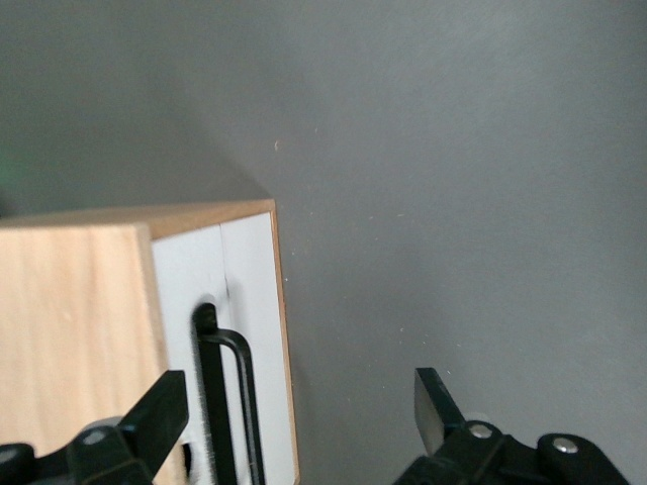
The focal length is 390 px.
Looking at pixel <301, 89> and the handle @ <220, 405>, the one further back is pixel <301, 89>.
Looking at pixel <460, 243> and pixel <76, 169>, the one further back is pixel <76, 169>.
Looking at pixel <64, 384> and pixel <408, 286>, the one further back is pixel <408, 286>.
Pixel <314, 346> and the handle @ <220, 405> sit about 6.4 inches from each other.
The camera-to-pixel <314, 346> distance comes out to 17.3 inches.
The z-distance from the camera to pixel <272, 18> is 15.2 inches.
